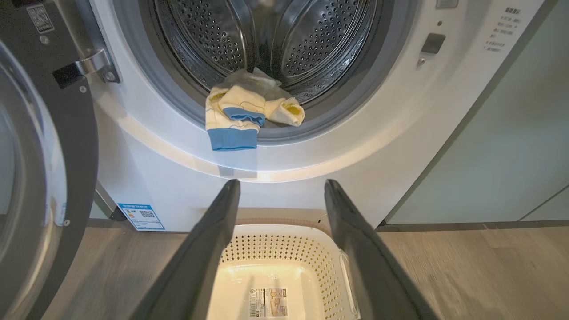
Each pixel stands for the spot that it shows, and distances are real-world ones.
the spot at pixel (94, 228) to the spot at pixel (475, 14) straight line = 83.0 cm.
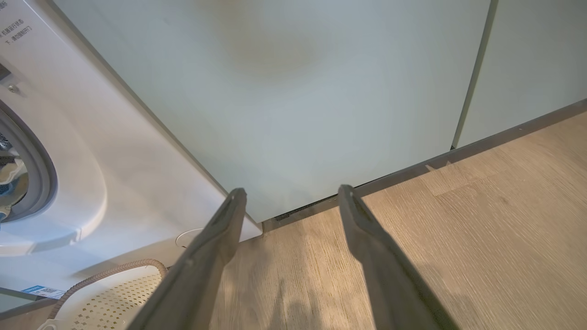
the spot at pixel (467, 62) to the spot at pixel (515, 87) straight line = 13.4 cm.
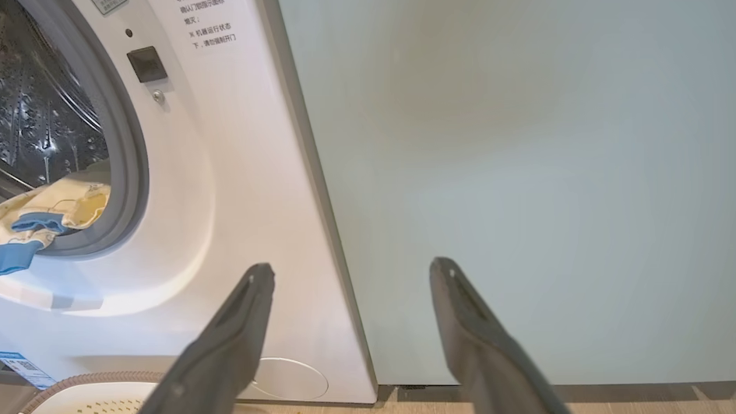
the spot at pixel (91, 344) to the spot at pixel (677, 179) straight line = 65.6 cm.
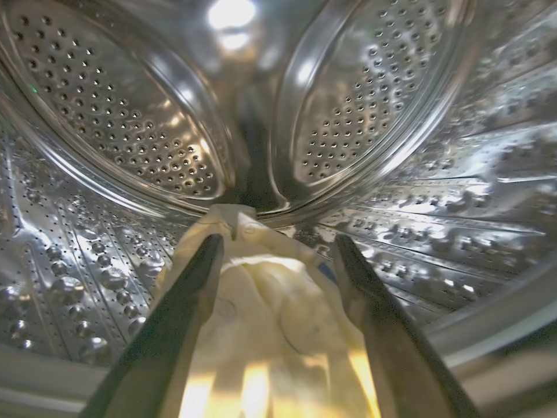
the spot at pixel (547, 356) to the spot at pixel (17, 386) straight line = 22.6 cm.
